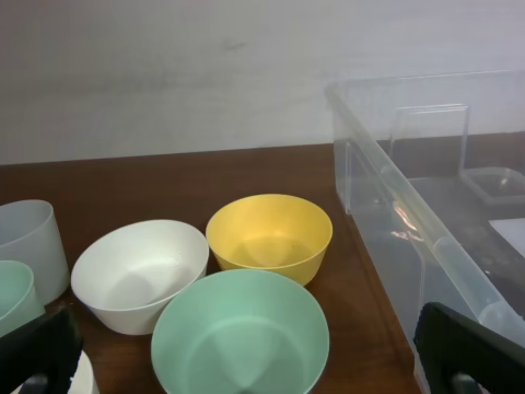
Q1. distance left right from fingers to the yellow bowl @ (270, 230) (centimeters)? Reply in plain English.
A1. I need to move sideways to line up with the yellow bowl @ (270, 230), and the move is 2.1 centimeters right.

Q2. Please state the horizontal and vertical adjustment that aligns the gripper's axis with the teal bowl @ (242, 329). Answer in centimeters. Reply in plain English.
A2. To center the teal bowl @ (242, 329) on the tool axis, the gripper moves 0.7 centimeters left and 15.2 centimeters down.

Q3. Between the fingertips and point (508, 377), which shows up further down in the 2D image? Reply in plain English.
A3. Point (508, 377) is further down in the 2D image.

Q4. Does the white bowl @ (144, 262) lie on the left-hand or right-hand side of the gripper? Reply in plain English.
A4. To line up with the white bowl @ (144, 262), the gripper must shift left.

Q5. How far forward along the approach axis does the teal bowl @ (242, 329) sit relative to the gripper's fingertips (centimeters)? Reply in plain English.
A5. The approach depth from the fingertips to the teal bowl @ (242, 329) is about 14.2 centimeters.

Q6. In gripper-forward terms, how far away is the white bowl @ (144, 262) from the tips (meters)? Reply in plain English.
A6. To be level with the white bowl @ (144, 262), the gripper must still advance 0.228 meters.

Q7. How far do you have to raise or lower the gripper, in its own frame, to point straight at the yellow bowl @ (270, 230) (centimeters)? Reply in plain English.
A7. In the gripper's own frame, the vertical correction needed to align with the yellow bowl @ (270, 230) is 13.5 centimeters down.

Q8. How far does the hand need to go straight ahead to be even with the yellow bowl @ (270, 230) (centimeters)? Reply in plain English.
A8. The gripper's remaining advance to be level with the yellow bowl @ (270, 230) is 27.0 centimeters.

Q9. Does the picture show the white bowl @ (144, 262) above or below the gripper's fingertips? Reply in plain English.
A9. The white bowl @ (144, 262) appears above the gripper's fingertips in the picture.

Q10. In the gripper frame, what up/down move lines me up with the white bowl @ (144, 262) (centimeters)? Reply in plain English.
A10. For the arm to point straight at the white bowl @ (144, 262), its up/down shift in the gripper's frame is 14.8 centimeters down.

